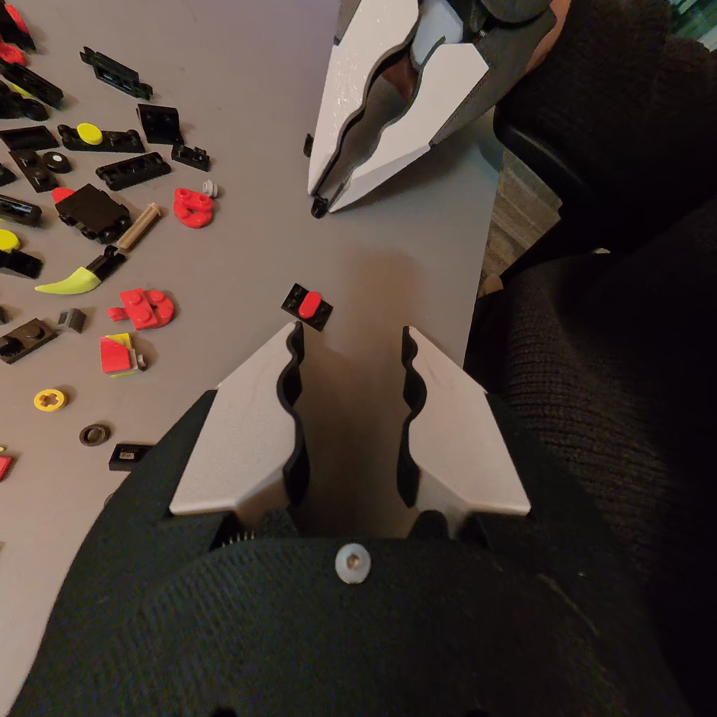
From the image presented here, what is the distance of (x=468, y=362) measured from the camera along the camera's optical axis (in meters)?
0.225

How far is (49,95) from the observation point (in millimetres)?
124

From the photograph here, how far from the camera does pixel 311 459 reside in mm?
145

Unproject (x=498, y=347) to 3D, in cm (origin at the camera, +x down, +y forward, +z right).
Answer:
(-0.8, 20.9, 9.7)

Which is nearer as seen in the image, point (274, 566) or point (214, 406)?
point (274, 566)

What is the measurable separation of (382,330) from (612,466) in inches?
5.13

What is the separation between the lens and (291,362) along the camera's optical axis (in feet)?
0.345

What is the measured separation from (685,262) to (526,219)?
198.1cm

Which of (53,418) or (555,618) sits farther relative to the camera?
(53,418)

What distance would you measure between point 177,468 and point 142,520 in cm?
1.2

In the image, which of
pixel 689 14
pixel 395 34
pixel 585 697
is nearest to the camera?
pixel 585 697

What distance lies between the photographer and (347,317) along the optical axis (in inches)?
6.85

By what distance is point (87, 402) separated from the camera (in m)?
0.112

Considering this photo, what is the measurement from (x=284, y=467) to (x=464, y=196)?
0.892 feet

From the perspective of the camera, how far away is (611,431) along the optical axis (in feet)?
0.479

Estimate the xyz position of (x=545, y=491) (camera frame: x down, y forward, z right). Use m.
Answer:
(0.029, 0.066, 0.041)

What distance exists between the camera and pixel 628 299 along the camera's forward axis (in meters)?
0.180

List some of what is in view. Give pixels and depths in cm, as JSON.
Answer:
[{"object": "red oval tile", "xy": [307, 306], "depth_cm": 15.7}]
